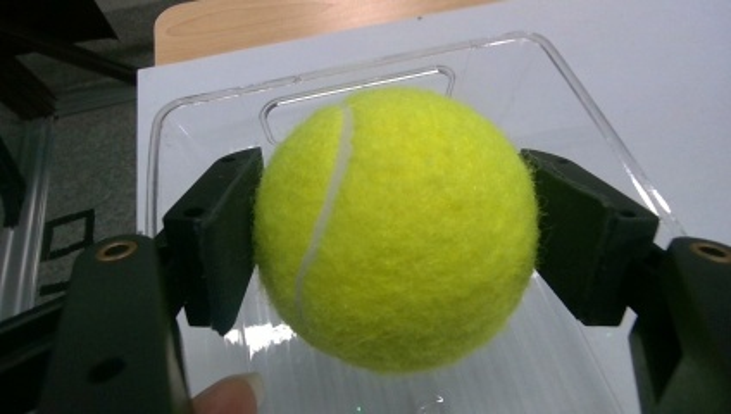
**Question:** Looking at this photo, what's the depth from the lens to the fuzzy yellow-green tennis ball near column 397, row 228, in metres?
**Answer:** 0.073 metres

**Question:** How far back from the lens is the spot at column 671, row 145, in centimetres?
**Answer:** 21.9 centimetres

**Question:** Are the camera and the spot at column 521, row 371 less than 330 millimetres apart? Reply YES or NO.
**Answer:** YES

